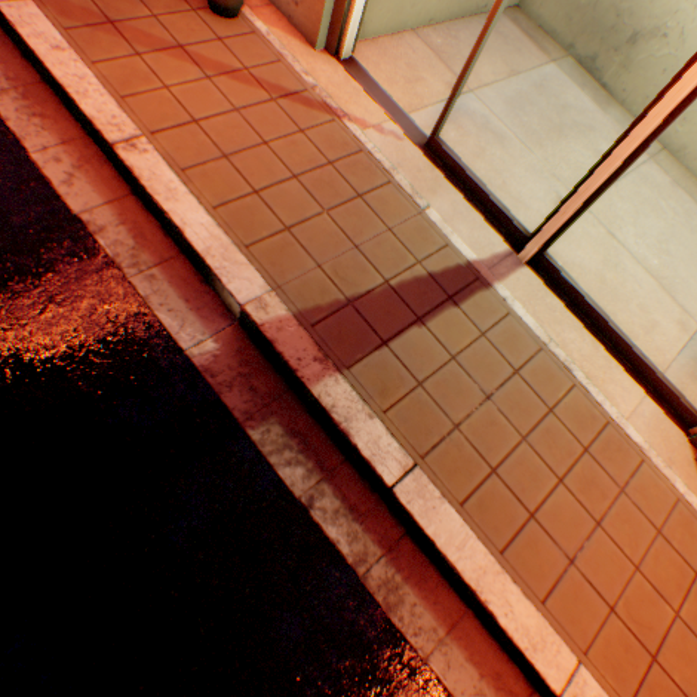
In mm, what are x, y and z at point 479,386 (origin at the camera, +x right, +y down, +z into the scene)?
(876, 255, 3086)

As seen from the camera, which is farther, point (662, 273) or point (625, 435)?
point (662, 273)

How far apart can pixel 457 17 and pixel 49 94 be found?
3.98 meters

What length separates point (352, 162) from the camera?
3708mm

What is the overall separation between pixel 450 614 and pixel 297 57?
4313 millimetres

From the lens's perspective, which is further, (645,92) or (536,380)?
(645,92)

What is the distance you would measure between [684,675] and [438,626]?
1492 millimetres

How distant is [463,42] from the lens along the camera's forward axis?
4950 mm

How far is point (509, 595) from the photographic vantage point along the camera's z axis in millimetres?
2511

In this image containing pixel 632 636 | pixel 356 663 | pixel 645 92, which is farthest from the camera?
pixel 645 92

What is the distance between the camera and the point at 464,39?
498cm

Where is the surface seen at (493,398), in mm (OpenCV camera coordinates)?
(963, 332, 3071)

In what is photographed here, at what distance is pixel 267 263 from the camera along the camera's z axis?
121 inches

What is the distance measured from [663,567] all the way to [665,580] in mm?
79

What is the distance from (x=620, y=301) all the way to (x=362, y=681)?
3.38m

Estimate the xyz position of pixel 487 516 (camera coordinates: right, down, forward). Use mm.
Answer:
(816, 986, 2686)

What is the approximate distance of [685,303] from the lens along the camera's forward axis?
407cm

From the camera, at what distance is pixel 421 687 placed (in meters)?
2.39

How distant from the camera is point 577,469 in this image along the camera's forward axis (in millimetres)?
2994

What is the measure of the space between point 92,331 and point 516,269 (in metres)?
2.96

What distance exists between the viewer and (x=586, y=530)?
2.81 m

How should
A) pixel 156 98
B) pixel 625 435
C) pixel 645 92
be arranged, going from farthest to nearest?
pixel 645 92, pixel 156 98, pixel 625 435

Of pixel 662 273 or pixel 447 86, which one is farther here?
pixel 447 86
